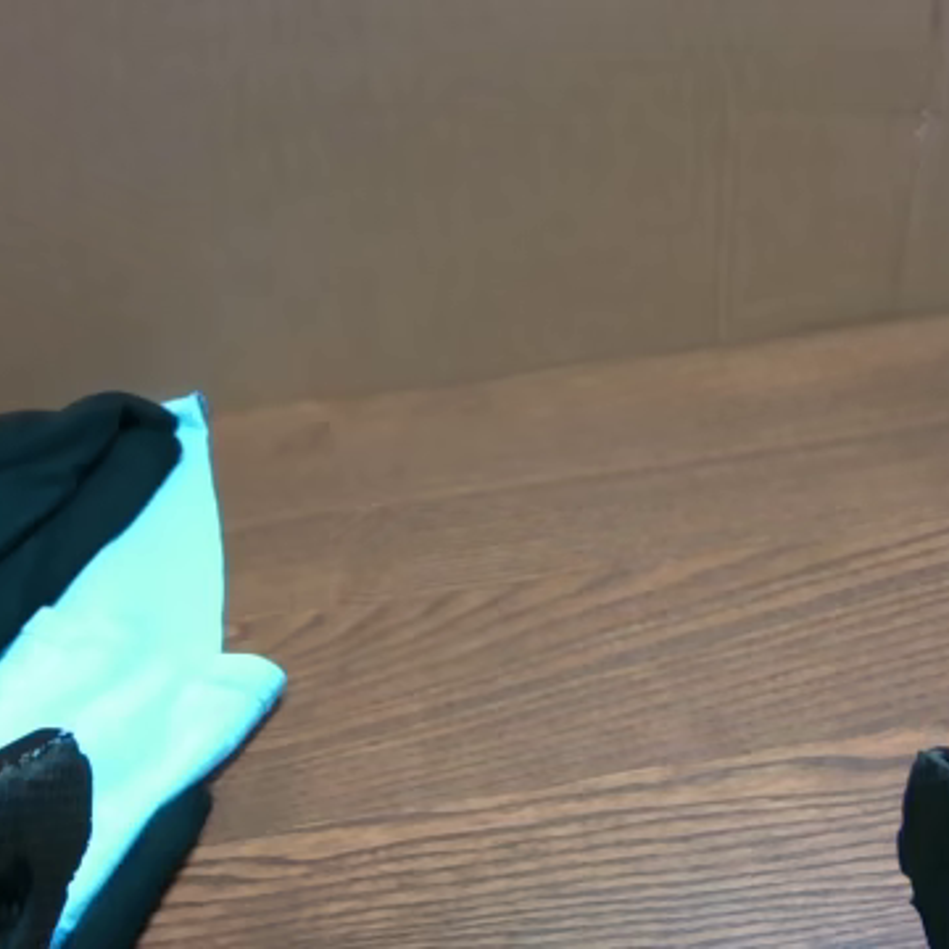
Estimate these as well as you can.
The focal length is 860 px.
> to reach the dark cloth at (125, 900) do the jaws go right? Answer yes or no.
No
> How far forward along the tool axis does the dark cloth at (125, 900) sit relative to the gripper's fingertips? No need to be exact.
That'd be 11 centimetres.
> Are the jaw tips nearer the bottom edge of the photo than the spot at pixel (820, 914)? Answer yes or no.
No.
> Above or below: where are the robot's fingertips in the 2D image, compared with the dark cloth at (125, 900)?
The robot's fingertips appear above the dark cloth at (125, 900) in the 2D image.
